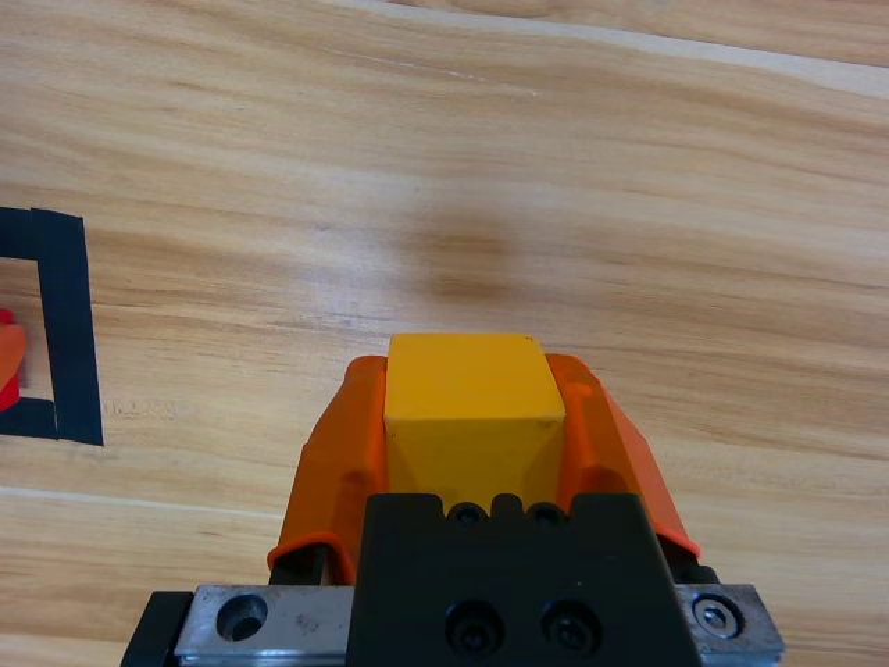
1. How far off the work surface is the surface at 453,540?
153 mm
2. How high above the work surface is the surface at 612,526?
151 mm
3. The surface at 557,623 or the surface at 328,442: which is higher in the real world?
the surface at 557,623
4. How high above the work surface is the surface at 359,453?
124 mm
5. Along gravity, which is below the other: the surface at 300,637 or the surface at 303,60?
the surface at 303,60
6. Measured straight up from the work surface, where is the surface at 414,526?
151 mm
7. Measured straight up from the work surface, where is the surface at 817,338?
0 mm
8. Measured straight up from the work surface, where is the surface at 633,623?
166 mm
